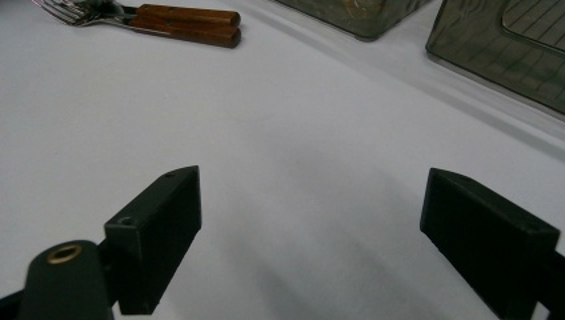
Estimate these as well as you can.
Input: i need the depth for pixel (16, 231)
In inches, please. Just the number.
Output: 5.5
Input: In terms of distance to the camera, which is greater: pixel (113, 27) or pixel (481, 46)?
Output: pixel (113, 27)
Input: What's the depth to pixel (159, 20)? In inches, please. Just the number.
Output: 9.3
